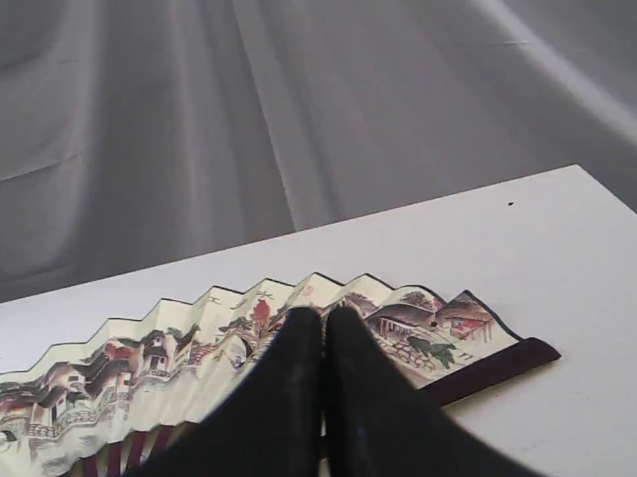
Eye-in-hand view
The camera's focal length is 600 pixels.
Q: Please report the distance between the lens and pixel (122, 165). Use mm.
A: Approximately 939 millimeters
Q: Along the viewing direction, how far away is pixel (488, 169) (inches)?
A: Approximately 39.1 inches
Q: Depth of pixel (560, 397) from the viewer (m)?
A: Approximately 0.389 meters
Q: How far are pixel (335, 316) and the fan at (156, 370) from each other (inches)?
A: Approximately 17.9 inches
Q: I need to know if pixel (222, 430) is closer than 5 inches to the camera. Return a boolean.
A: True
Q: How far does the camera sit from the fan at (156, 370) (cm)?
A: Approximately 53.0 centimeters
